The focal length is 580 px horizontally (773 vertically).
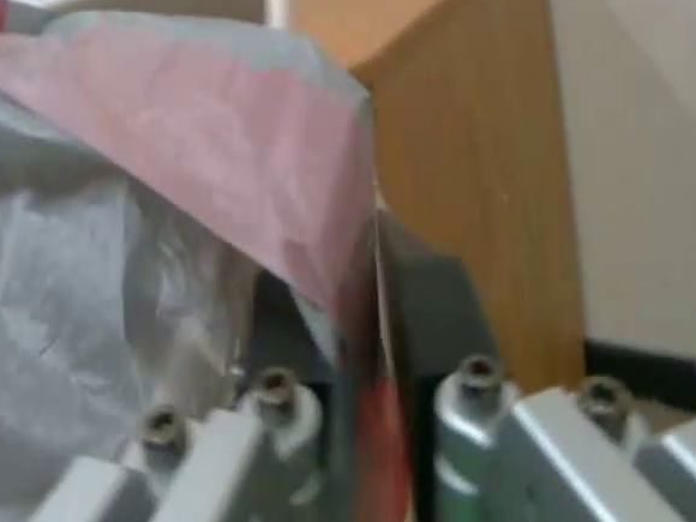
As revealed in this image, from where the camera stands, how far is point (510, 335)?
556 millimetres

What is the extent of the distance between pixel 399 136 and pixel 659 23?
32.3 centimetres

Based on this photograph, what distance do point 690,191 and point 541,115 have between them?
15.9 cm

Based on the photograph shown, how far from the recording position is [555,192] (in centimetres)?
63.0

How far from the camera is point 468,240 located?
1.579 ft

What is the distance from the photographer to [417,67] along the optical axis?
1.326 feet

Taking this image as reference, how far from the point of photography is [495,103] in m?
0.506

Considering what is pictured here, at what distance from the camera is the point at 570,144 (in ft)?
2.137

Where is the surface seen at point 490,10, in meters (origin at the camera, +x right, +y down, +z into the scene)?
(0.120, -0.160, 0.491)

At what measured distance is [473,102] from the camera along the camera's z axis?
1.557 feet

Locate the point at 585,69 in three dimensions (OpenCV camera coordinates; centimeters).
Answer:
(24.4, -15.0, 60.9)

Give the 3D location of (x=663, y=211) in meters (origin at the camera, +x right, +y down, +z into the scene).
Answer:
(0.327, -0.040, 0.626)

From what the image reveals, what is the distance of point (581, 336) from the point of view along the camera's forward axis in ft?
2.378

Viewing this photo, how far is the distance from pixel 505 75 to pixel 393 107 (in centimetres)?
18.6

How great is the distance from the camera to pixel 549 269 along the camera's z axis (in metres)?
0.627
